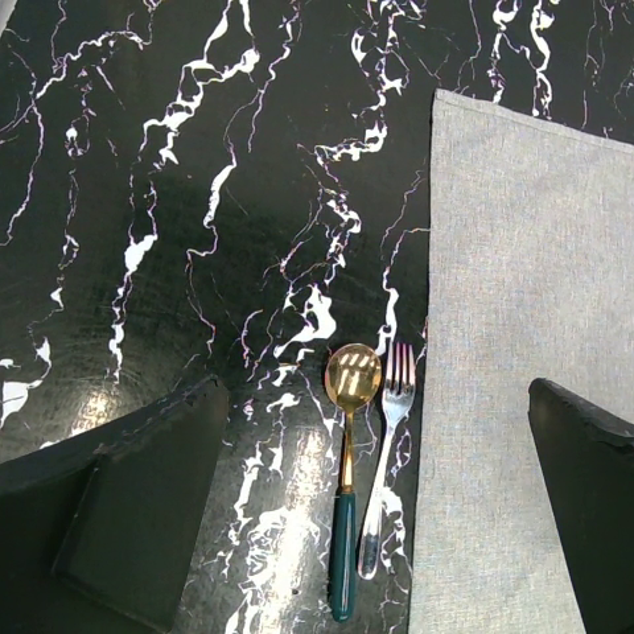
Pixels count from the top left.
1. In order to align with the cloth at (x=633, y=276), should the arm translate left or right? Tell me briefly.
Right.
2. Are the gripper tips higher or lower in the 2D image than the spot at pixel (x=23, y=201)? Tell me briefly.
The gripper tips are lower in the 2D image.
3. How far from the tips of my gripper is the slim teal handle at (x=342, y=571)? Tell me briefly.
I'd put it at 24.7 cm.
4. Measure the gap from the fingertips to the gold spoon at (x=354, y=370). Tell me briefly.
Distance is 20.3 cm.
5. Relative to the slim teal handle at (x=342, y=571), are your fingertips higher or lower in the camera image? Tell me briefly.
The fingertips are higher in the camera image.
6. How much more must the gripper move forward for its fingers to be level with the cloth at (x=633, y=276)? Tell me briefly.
Roughly 26.3 cm ahead of the tips.
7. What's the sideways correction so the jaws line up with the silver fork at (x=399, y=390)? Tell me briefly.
Probably 1.0 cm to the right.
